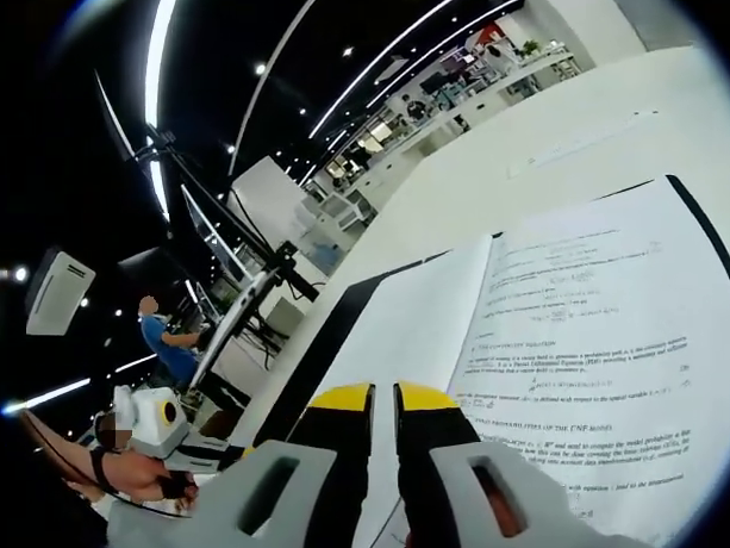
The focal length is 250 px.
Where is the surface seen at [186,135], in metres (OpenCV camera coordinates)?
(-2.450, -1.869, 2.381)

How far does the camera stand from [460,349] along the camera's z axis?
0.156 meters

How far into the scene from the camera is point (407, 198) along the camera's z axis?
0.628 m

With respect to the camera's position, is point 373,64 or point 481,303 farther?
point 373,64

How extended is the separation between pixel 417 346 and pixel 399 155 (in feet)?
8.467

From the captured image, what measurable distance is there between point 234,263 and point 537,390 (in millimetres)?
482

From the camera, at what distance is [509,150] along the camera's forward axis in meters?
0.359

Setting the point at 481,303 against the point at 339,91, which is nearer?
the point at 481,303

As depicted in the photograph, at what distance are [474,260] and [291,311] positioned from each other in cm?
177.0

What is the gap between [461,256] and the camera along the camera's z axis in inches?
9.46

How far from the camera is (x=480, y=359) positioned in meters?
0.137

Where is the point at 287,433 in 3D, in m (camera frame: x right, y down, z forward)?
(-0.093, 0.185, 0.243)

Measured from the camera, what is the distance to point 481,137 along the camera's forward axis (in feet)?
1.817

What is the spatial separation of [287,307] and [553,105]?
1899 millimetres

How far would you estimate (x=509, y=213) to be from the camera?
235mm

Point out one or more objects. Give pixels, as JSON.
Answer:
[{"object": "printed page", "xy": [597, 329]}]

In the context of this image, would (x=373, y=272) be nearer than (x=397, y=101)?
Yes

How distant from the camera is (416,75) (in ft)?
14.368
